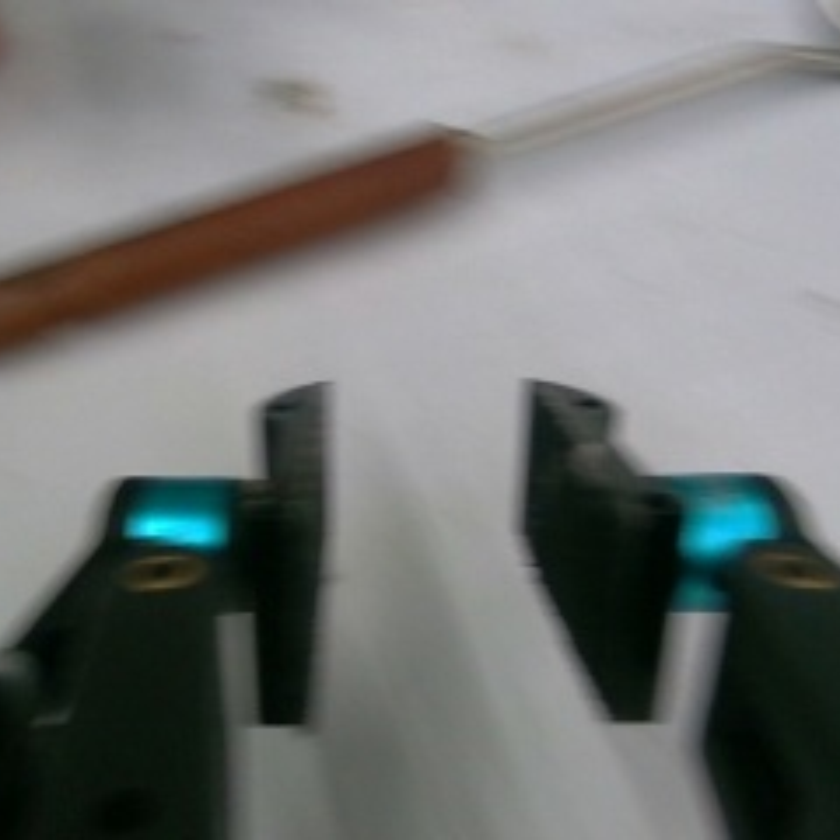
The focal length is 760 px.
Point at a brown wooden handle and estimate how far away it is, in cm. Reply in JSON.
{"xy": [75, 288], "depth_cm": 17.1}
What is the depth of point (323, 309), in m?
0.177
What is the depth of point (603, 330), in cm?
17.0
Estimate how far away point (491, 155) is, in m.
0.206
